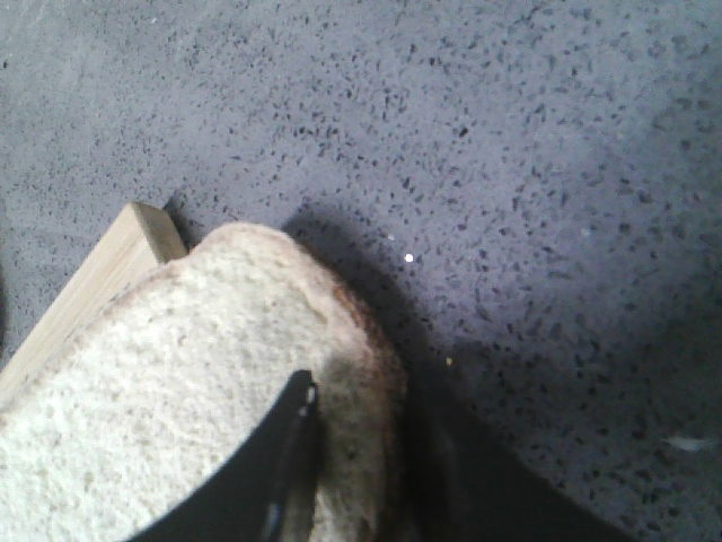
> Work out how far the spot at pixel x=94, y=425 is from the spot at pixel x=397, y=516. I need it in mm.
~88 mm
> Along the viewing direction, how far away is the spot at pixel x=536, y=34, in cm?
~14.6 cm
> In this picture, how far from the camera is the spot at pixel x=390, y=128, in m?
~0.167 m
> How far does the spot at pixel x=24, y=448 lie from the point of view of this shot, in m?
~0.159 m
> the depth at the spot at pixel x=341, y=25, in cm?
~19.0 cm
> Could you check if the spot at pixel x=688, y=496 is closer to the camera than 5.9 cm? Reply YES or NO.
NO
